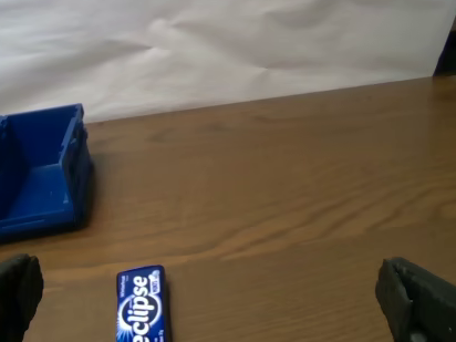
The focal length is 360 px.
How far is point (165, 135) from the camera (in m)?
0.550
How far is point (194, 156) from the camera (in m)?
0.488
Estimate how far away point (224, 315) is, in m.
0.277
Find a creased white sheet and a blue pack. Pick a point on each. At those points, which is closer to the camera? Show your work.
Creased white sheet: at (130, 28), depth ≈ 53.6 cm
Blue pack: at (142, 288), depth ≈ 27.9 cm
Comparison: 27.9 < 53.6
Closer: blue pack
